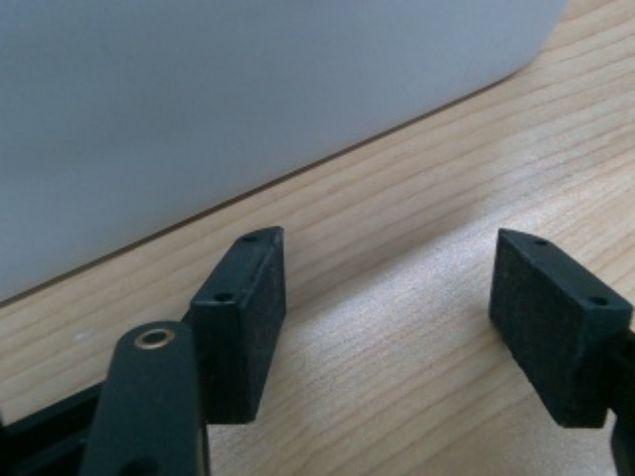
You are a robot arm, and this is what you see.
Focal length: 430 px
[request] Checking: how far is the spot at <147, 320> from my camera right now? Use centimeters.
[reply] 11.0 cm
[request] Is the spot at <348, 219> or the spot at <217, 443> the nearer one?
[reply] The spot at <217, 443>
[request] Next, the distance between the spot at <147, 320> and the spot at <421, 235>. Use centimeters.
[reply] 7.4 cm
